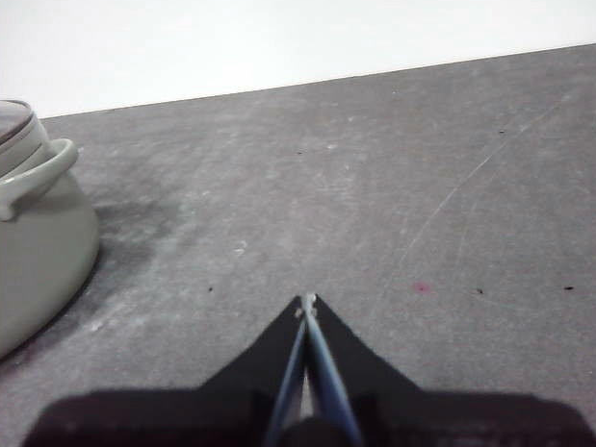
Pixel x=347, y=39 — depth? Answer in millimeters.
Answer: 707 mm
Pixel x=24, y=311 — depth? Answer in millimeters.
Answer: 299 mm
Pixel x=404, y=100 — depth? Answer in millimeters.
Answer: 595 mm
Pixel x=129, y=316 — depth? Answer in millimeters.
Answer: 331 mm
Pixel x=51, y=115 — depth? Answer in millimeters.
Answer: 892 mm
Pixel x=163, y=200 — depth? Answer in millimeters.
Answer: 481 mm
